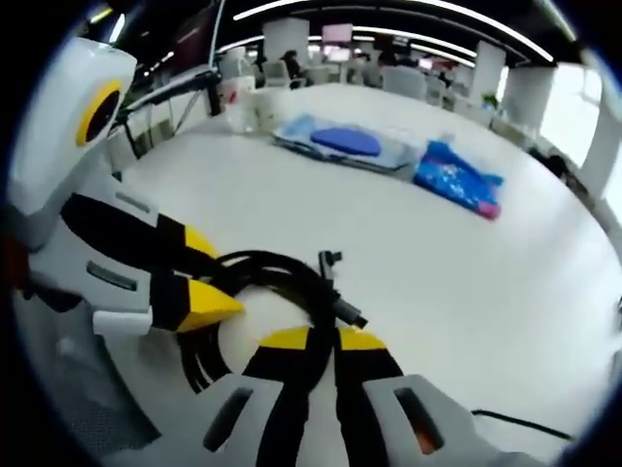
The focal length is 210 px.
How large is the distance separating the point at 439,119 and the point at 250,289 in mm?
731

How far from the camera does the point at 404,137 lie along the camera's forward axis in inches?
13.60

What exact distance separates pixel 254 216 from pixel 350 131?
0.218 metres

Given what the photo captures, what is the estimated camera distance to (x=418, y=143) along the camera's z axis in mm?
333

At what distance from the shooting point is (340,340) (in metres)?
0.087

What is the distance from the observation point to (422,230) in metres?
0.184

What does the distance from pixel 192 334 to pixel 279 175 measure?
19.4cm

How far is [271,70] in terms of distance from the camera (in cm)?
221.0

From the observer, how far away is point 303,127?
310mm

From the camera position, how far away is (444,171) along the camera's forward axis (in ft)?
0.761

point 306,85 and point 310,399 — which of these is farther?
point 306,85

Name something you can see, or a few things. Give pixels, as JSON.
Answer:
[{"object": "cable", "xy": [282, 265]}, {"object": "thin wire", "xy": [524, 422]}]

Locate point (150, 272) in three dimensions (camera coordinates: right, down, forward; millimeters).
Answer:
(-80, 17, 71)

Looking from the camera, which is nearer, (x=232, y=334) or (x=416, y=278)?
(x=232, y=334)

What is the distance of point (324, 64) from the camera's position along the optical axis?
2625 mm

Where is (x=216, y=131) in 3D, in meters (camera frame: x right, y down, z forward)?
(-0.228, -0.229, 0.366)

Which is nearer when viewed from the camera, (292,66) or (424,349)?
(424,349)

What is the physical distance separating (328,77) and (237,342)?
3.918m
